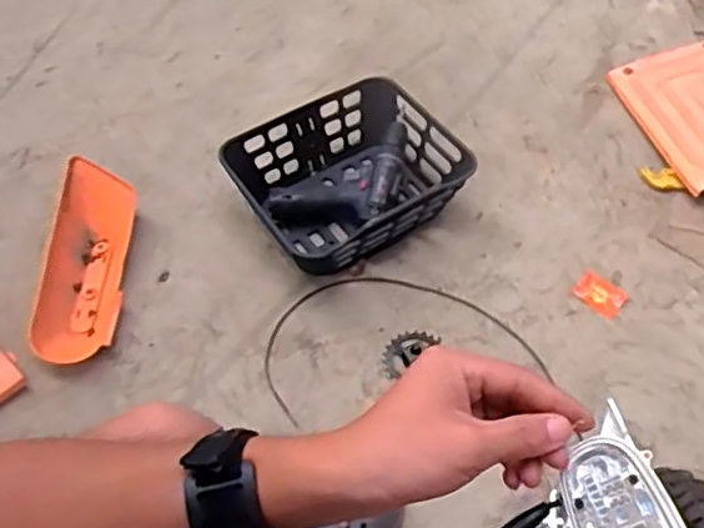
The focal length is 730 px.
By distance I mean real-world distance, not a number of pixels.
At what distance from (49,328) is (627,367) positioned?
80.5 cm

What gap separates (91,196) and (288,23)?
0.575 meters

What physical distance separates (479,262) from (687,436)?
378 mm

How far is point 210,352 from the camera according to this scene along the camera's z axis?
101.0 centimetres

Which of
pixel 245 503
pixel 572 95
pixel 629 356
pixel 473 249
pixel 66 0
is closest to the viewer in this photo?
pixel 245 503

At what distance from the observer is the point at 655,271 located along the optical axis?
1.090m

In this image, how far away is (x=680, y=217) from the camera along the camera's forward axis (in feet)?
3.770

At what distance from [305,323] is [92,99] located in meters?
0.635

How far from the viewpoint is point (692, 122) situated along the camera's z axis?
124.4 cm

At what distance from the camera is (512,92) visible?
1333 mm

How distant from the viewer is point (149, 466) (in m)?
0.381

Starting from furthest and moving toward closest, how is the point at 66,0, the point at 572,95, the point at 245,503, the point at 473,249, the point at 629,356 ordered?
the point at 66,0
the point at 572,95
the point at 473,249
the point at 629,356
the point at 245,503

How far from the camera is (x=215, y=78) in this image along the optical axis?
1.391m

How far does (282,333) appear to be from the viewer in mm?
1044

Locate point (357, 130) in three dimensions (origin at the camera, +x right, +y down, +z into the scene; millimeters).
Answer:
(10, -226, 1233)

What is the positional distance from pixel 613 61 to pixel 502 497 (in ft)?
2.944

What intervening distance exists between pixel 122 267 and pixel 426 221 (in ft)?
1.537

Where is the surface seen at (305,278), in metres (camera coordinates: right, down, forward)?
(-0.069, 0.022, 1.097)

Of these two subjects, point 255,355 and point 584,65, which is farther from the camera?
point 584,65

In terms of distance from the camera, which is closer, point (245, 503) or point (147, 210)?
point (245, 503)

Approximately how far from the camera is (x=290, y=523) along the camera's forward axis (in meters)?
0.379

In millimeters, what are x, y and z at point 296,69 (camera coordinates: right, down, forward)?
(-104, -367, 1379)

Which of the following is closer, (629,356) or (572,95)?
(629,356)
